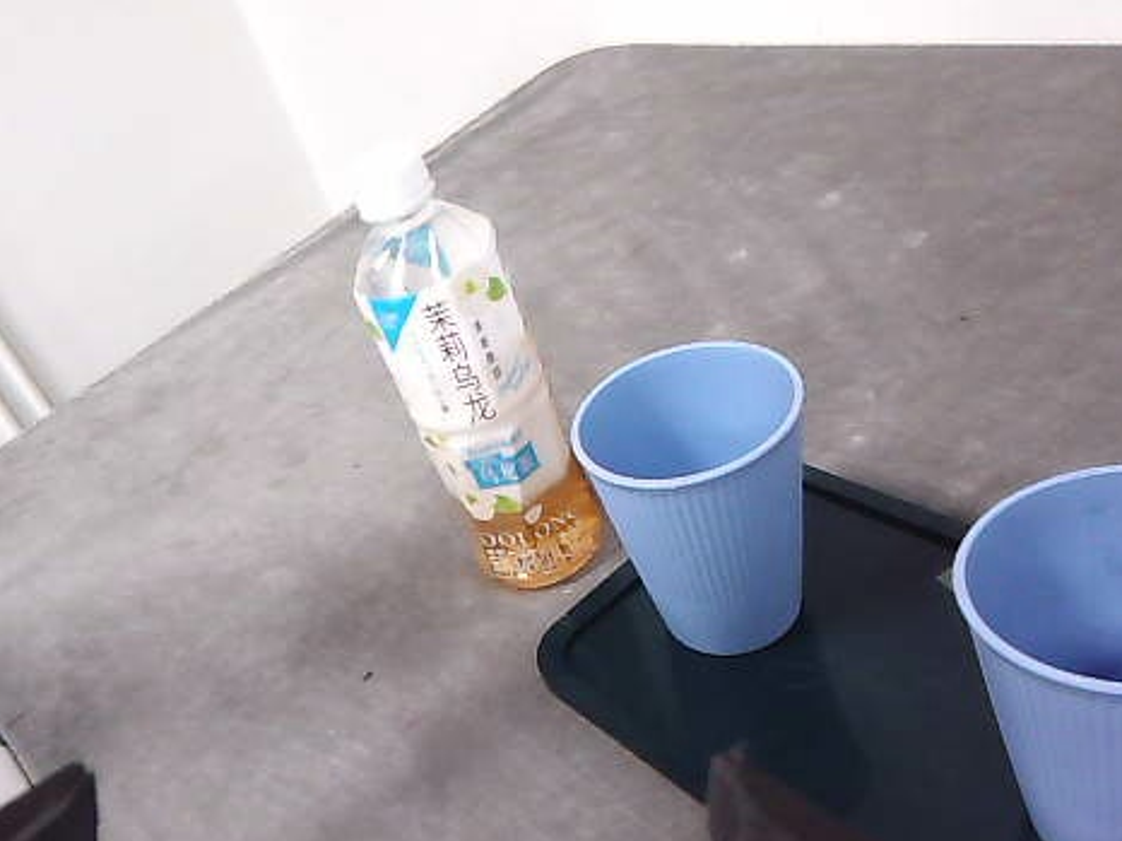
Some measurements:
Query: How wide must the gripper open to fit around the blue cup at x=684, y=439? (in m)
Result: Probably around 0.07 meters.
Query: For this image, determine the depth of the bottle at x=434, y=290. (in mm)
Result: 402 millimeters or so.
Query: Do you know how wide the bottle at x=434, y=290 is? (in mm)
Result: I'd estimate 57 millimeters.
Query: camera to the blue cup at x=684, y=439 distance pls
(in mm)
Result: 438 millimeters or so.
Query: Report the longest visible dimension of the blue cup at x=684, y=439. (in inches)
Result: About 5 inches, I think.
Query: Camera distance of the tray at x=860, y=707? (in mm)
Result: Close to 401 millimeters.
